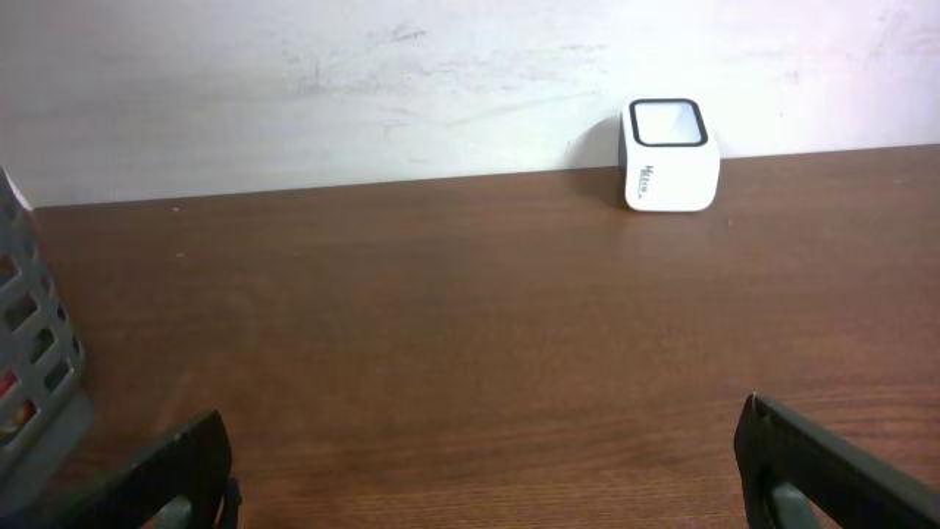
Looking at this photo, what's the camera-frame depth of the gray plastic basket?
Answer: About 254mm
